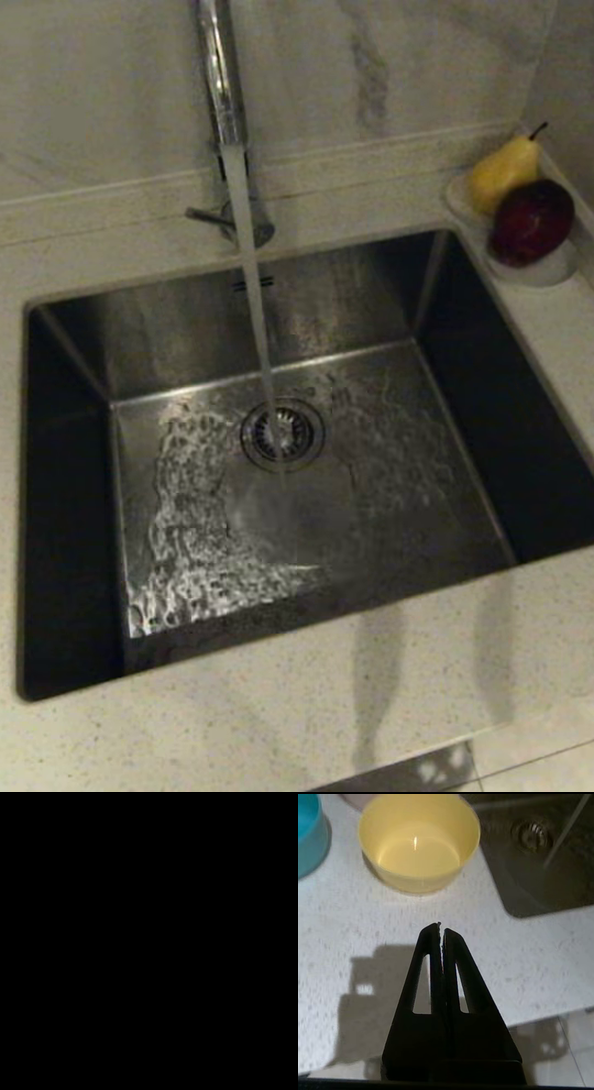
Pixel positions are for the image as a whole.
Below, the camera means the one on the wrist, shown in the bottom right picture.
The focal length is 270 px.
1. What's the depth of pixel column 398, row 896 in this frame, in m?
About 0.295 meters from the camera.
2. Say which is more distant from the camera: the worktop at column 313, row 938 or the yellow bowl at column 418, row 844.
The yellow bowl, I'd say.
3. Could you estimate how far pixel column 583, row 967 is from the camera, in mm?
Roughly 294 millimeters.
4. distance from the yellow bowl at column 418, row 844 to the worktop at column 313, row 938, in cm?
Best guess: 16.8 centimeters.
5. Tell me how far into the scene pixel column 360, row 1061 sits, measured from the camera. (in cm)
Pixel column 360, row 1061 sits about 23.0 centimeters away.
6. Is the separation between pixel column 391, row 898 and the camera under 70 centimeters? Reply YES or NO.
YES
